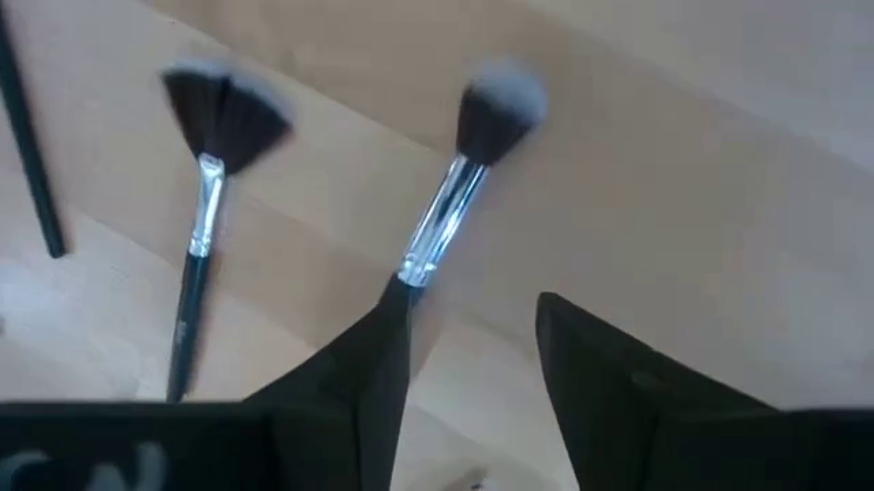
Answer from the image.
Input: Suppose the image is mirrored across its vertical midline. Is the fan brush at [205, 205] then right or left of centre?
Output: right
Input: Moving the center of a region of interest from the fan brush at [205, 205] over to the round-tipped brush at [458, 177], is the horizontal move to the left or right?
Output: right
